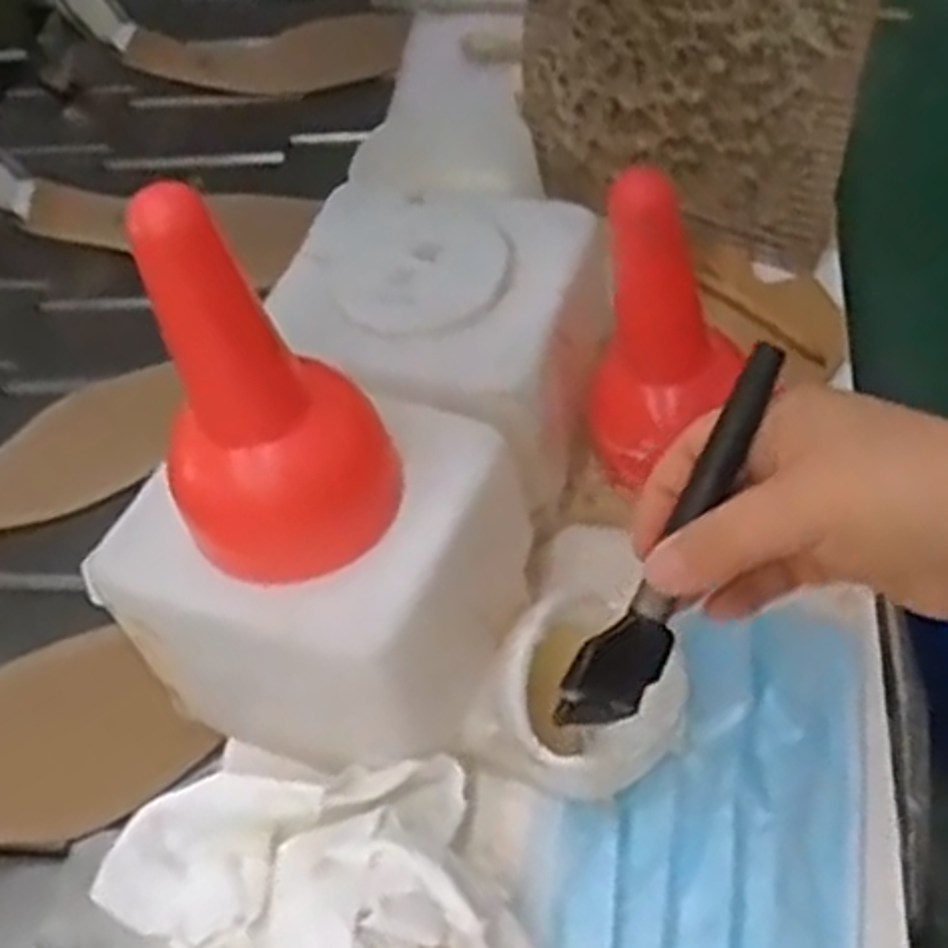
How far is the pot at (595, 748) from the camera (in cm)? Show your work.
Opposite edges: (612, 604), (539, 790)
Real span across the line of sight ≈ 7.3 cm
Apparent span = sqrt((612 - 539)^2 + (790 - 604)^2) = 200 px
Focal length ≈ 1260 px
Distance = focal length * real span / apparent span = 1260 * 7.3 / 200 = 46.0 cm
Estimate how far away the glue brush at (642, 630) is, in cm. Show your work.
Opposite edges: (784, 352), (568, 726)
Real span across the line of sight ≈ 14.2 cm
Apparent span = sqrt((784 - 568)^2 + (726 - 352)^2) = 432 px
Distance = focal length * real span / apparent span = 1260 * 14.2 / 432 = 41.4 cm
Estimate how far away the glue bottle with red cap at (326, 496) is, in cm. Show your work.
Opposite edges: (196, 194), (196, 720)
Real span across the line of sight ≈ 17.4 cm
Apparent span = 720 - 194 = 526 px
Distance = focal length * real span / apparent span = 1260 * 17.4 / 526 = 41.7 cm
